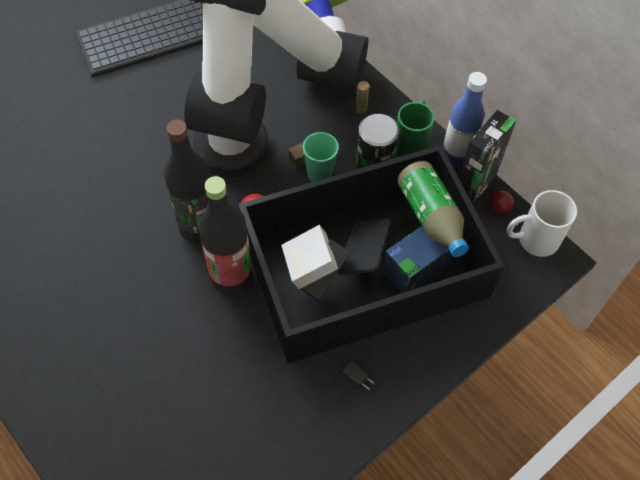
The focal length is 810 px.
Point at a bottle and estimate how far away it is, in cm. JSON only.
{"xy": [433, 206], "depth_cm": 136.2}
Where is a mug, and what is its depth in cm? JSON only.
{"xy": [414, 120], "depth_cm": 156.3}
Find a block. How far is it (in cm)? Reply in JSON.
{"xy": [297, 155], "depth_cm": 155.2}
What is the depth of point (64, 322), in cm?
140.9
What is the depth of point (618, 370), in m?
2.172
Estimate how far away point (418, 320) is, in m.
1.417
